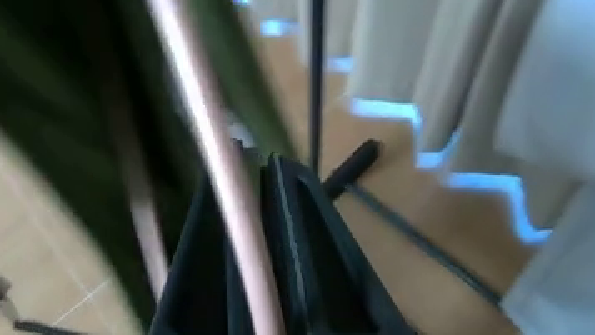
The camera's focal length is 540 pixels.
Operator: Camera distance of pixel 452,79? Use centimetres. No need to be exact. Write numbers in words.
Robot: ninety-five centimetres
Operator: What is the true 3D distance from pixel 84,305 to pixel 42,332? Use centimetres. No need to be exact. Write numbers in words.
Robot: ten centimetres
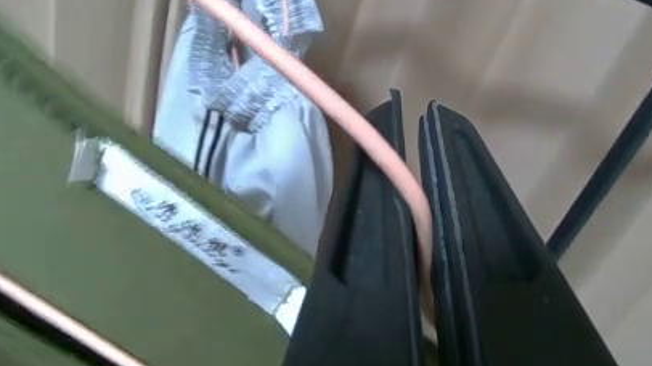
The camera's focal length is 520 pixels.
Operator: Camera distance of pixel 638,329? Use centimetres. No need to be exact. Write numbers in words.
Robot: seventy-eight centimetres
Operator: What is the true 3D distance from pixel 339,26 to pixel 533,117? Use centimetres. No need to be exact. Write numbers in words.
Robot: twenty-seven centimetres
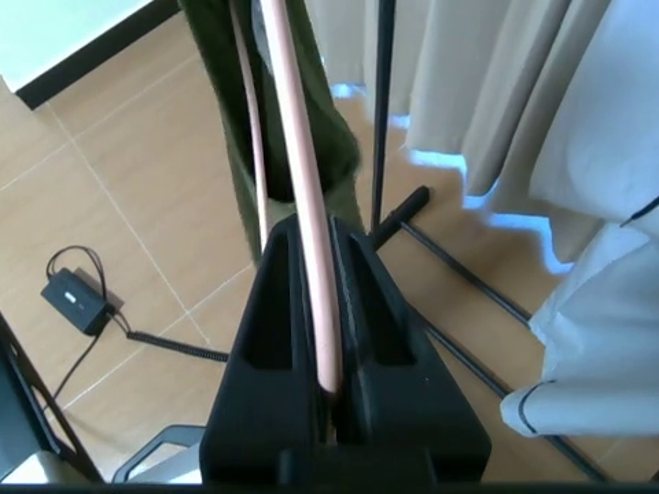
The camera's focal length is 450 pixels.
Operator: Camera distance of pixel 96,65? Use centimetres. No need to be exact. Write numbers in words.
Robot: one hundred fifty-one centimetres
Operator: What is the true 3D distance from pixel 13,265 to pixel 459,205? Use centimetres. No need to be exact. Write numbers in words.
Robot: one hundred twenty-eight centimetres
